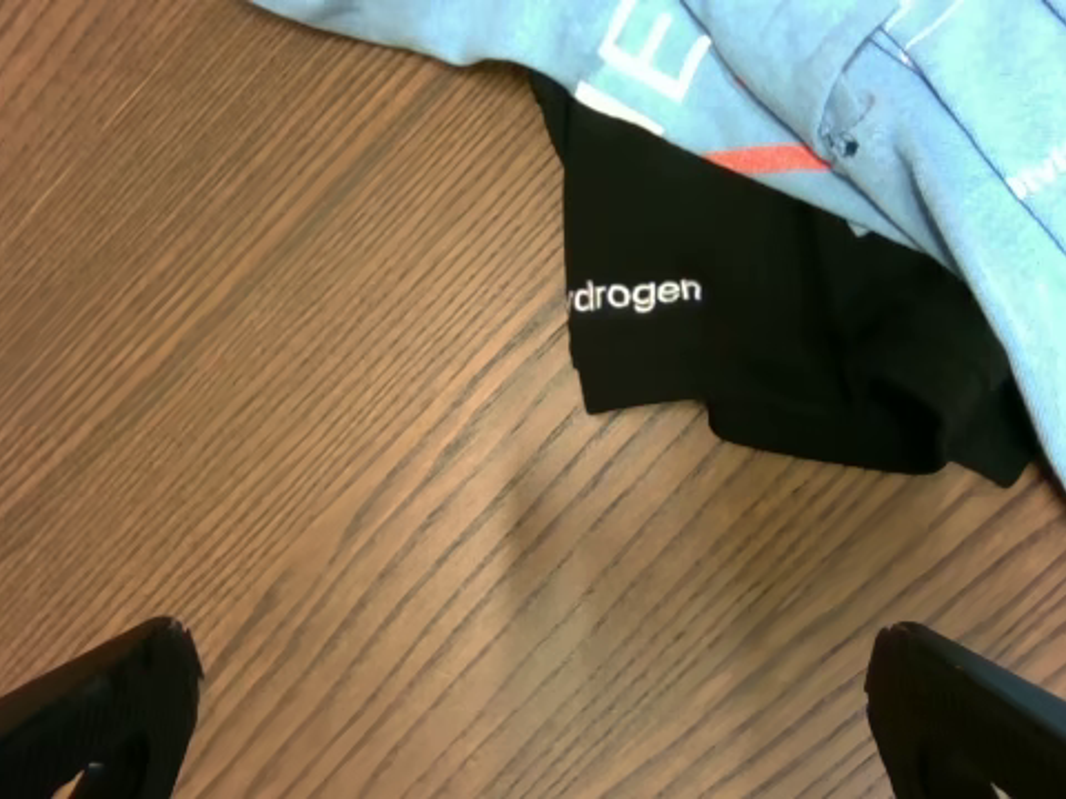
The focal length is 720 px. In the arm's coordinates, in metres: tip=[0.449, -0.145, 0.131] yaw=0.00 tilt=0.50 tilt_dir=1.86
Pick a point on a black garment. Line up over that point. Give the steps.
Black garment: at (820, 334)
Where the gripper would land: (598, 525)
Offset right in the picture ≈ 0.066 m
Offset up in the picture ≈ 0.060 m
Picture right, in the arm's axes = (cos(yaw), sin(yaw)) = (cos(0.00), sin(0.00)) = (1.000, 0.000)
Picture up, in the arm's axes = (-sin(yaw), cos(yaw)) = (0.000, 1.000)
Move = offset right * picture right + offset up * picture up = 0.066 * (1.000, 0.000) + 0.060 * (0.000, 1.000) = (0.066, 0.060) m
New position = tip + move = (0.449, -0.145) + (0.066, 0.060) = (0.515, -0.085) m
Length of the move = sqrt(0.066^2 + 0.060^2) = 0.089 m
Lined up before moving (within 0.02 m)? 0.089 >= 0.02, so no
